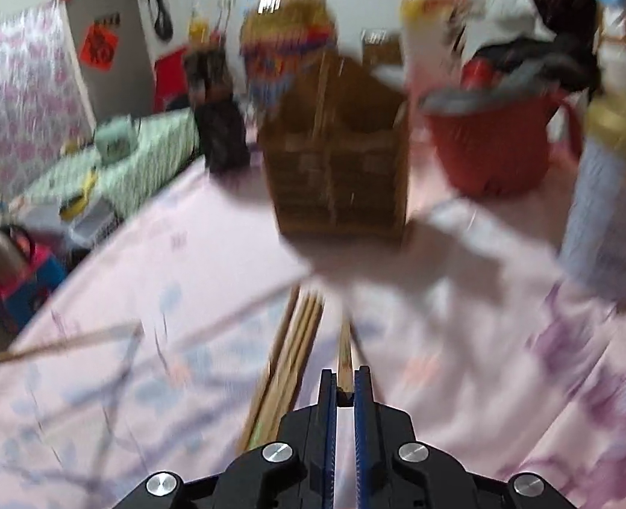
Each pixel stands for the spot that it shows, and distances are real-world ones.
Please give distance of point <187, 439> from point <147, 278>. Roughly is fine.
Close to 23 cm.

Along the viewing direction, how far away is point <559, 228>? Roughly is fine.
Around 37 cm.

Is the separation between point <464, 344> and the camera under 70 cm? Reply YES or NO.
YES

